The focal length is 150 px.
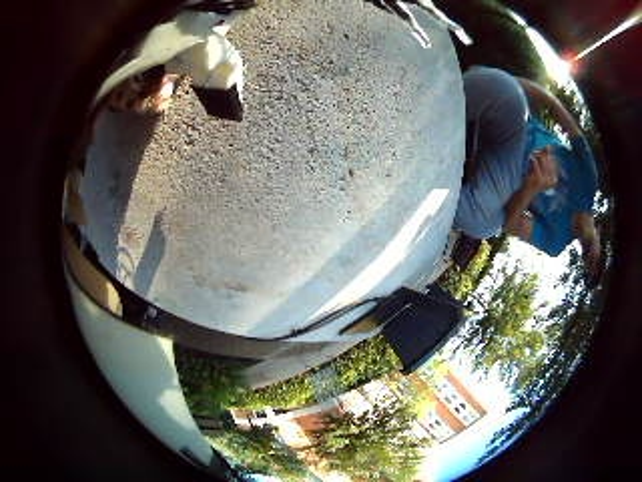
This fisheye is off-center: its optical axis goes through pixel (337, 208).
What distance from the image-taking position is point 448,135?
0.607 feet

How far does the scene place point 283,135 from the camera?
9.3 centimetres

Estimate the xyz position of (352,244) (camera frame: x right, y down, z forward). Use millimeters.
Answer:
(22, 28, 190)

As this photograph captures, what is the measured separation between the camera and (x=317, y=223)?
0.486 ft

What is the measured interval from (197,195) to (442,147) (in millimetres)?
304

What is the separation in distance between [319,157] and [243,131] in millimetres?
59

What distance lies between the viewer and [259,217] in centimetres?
11.6

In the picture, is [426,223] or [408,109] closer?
[408,109]

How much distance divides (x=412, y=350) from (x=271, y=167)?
950mm

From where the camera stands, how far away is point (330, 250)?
177mm

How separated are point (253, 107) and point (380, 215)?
172 mm

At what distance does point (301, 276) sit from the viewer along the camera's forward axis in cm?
17.9

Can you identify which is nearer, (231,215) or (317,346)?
(231,215)

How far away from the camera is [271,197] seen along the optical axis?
0.11 meters

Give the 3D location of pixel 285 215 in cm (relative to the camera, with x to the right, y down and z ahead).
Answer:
(-4.2, -0.6, 12.7)

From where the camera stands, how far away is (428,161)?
7.37 inches

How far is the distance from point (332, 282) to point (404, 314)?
0.79 metres

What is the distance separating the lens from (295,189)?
11.9 cm

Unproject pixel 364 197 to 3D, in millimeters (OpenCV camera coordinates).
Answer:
(31, -26, 159)

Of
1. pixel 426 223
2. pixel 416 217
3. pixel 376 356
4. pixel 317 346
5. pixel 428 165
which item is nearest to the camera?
pixel 428 165

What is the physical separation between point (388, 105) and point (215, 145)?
146mm

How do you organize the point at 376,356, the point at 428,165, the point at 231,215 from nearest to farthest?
the point at 231,215, the point at 428,165, the point at 376,356

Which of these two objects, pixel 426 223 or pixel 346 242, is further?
pixel 426 223
